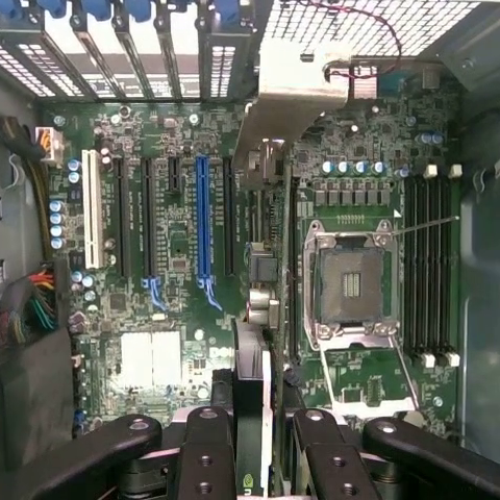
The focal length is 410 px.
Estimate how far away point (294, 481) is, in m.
0.100
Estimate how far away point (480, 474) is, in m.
0.081
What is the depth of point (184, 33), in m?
0.208
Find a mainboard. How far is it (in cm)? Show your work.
Location: (163, 285)
Endpoints: (57, 254), (455, 256)
Size in pixels = sqrt((455 - 57)^2 + (256 - 254)^2) = 398 px
Real size: about 31.1 cm
Distance from the camera = focal length * real size / size in pixels = 410 * 31.1 / 398 = 32.0 cm
